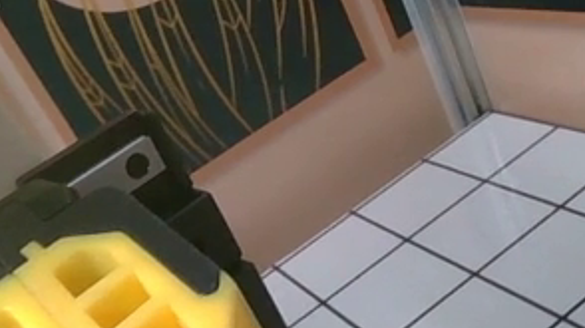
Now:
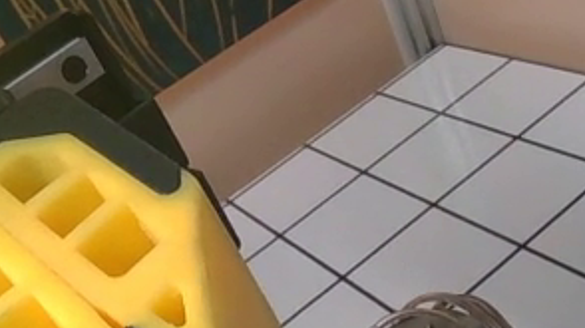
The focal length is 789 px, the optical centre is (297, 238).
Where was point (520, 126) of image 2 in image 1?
[564, 195]
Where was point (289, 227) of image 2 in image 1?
[332, 294]
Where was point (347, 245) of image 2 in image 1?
[388, 313]
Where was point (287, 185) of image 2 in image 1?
[332, 252]
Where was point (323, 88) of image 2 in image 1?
[370, 155]
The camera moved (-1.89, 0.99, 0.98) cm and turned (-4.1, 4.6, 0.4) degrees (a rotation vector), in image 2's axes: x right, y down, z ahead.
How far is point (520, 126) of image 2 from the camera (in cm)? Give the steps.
In image 1: (564, 195)
Lens distortion: small
With the camera's turn undone = (564, 195) rotated by (4.1, -4.6, -0.4) degrees = (496, 138)
Parallax in x = 496 - 520 = -24 px
Pixels from centre = 496 - 297 = 199 px
Depth = (focal length * move right - pixels from centre * move ahead) / parallax = (789 * (-1.89) - 199 * 0.98) / (-24) = (-1491.21 - 195.02) / (-24) = -1686.23 / (-24) = 70.3 cm
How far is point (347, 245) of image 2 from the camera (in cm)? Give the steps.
In image 1: (388, 313)
Lens distortion: small
With the camera's turn undone = (388, 313) rotated by (4.1, -4.6, -0.4) degrees = (324, 256)
Parallax in x = 324 - 347 = -23 px
Pixels from centre = 324 - 297 = 27 px
Depth = (focal length * move right - pixels from centre * move ahead) / parallax = (789 * (-1.89) - 27 * 0.98) / (-23) = (-1491.21 - 26.46) / (-23) = -1517.67 / (-23) = 66.0 cm
